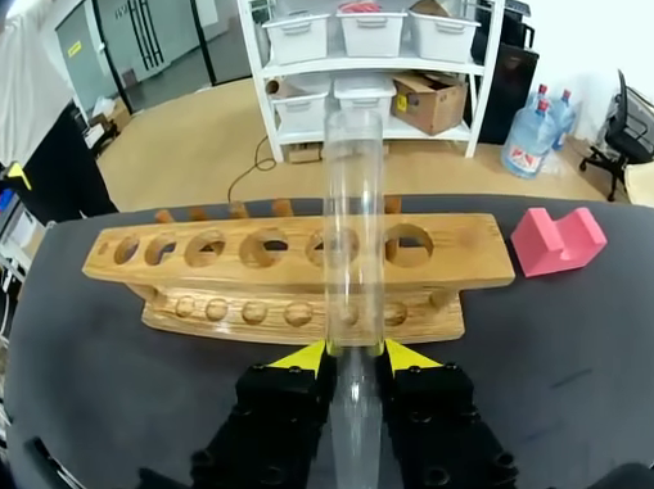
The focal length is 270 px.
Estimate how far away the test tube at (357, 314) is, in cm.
9.3
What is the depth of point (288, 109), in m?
1.242
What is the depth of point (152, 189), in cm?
146.5
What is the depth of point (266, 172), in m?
1.455
